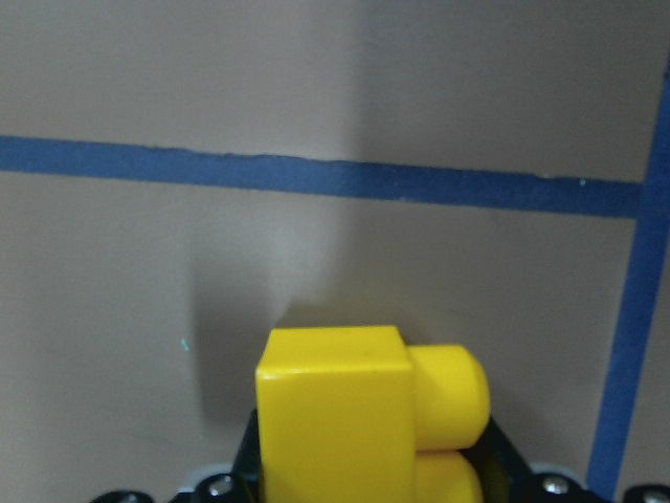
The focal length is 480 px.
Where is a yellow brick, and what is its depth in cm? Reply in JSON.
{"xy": [356, 408], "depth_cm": 12.4}
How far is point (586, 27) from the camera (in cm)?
14.5
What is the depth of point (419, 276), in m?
0.161
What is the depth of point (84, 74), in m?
0.155
